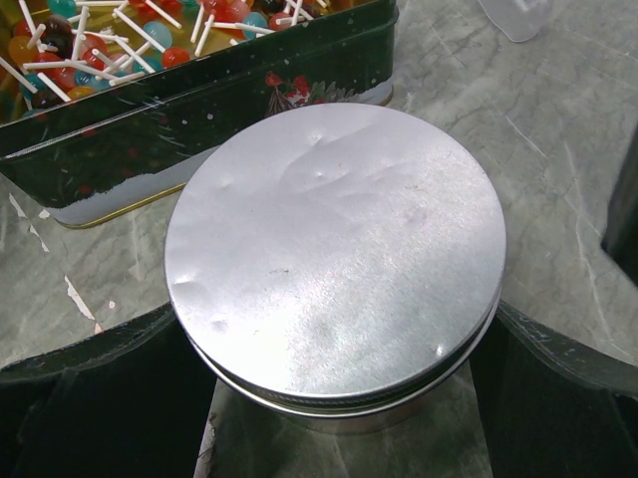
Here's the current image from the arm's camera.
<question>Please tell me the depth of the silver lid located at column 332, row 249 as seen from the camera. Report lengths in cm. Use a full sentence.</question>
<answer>The camera sees the silver lid located at column 332, row 249 at a depth of 9.9 centimetres.</answer>
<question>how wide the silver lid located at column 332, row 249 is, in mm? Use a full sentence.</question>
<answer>The real width of the silver lid located at column 332, row 249 is roughly 77 millimetres.</answer>
